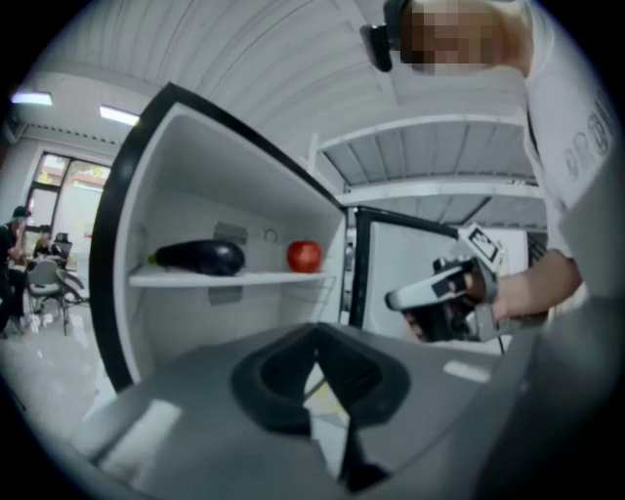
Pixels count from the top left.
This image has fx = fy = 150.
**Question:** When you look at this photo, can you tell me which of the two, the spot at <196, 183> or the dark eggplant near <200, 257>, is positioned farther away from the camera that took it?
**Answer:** The spot at <196, 183> is further away.

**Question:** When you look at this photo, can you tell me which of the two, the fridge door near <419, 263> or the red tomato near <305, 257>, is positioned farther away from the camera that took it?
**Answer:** The fridge door is further away.

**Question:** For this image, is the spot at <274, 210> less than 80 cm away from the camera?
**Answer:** Yes.

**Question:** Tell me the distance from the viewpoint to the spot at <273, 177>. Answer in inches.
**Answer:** Its depth is about 8.1 in.

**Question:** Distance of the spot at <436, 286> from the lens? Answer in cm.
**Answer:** I'd estimate 13.9 cm.

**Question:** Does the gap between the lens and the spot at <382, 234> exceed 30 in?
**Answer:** No.

